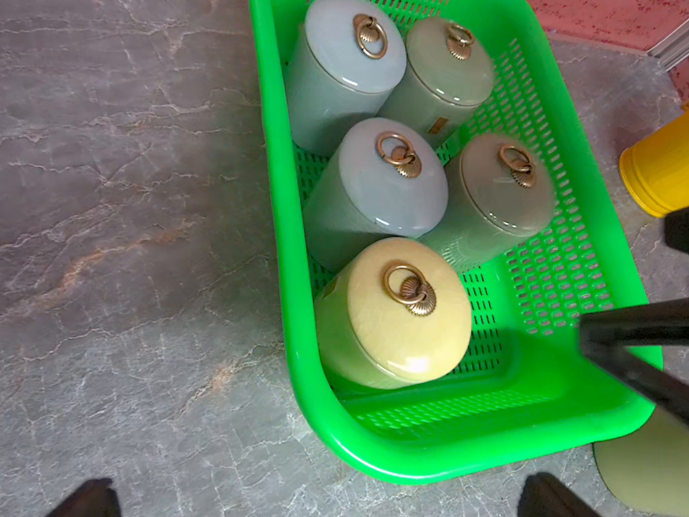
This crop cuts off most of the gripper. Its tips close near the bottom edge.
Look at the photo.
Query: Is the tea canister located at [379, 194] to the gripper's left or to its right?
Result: right
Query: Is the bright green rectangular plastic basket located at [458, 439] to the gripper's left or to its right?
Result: right
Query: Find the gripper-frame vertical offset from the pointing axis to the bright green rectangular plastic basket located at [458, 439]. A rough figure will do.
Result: down 88 mm
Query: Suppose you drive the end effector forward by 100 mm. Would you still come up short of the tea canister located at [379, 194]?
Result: yes
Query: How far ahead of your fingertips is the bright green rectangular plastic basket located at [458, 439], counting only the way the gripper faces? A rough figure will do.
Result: 92 mm
